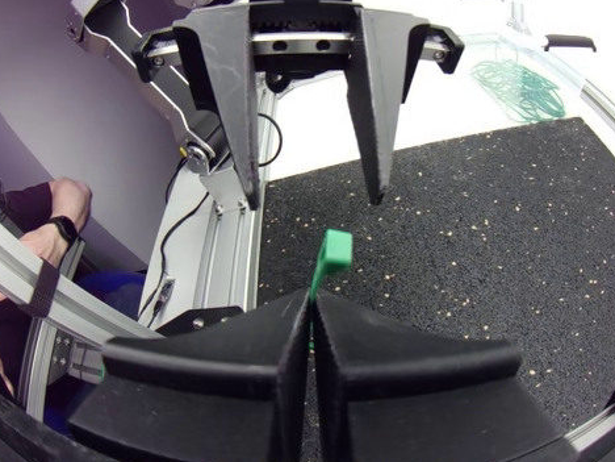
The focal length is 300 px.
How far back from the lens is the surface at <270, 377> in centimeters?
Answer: 3.9 cm
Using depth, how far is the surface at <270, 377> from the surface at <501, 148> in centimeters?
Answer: 51.9 cm
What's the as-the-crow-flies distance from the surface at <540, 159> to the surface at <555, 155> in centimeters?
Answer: 3.0 cm
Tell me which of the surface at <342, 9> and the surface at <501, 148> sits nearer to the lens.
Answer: the surface at <342, 9>
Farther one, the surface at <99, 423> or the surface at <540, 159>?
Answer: the surface at <540, 159>
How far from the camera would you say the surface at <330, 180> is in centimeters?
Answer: 51.2 cm
